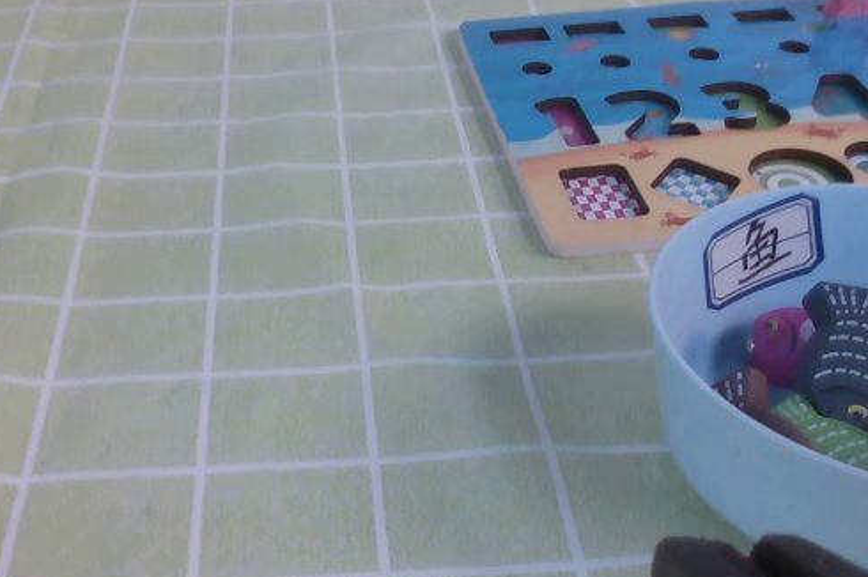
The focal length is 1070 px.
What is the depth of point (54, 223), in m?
0.392
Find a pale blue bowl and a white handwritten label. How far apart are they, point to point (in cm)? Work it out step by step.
Pale blue bowl: pixel (767, 484), depth ≈ 24.2 cm
White handwritten label: pixel (773, 245), depth ≈ 30.8 cm
Difference across the image ≈ 6.8 cm
Depth difference = 30.8 - 24.2 = 6.6 cm
Distance = sqrt(difference across the image^2 + depth difference^2) = sqrt(6.8^2 + 6.6^2) = 9.5 cm
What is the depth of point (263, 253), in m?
0.373
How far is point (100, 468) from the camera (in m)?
0.299
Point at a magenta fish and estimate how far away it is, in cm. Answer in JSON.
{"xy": [780, 333], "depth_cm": 30.5}
